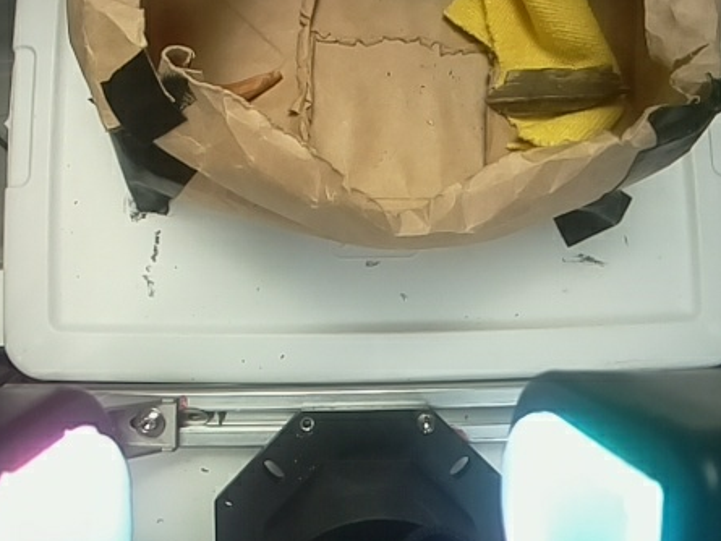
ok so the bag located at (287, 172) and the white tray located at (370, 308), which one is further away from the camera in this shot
the white tray
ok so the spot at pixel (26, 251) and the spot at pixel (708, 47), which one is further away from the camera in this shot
the spot at pixel (26, 251)
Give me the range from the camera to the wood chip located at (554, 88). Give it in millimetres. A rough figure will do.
281 mm
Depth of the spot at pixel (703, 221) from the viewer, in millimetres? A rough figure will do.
313 mm
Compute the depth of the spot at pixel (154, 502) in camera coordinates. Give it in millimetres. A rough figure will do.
280 mm
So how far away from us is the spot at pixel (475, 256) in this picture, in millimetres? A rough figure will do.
300 mm
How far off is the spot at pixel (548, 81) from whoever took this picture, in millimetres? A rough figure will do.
283 mm
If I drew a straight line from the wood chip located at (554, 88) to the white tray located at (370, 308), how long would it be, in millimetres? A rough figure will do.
150 mm
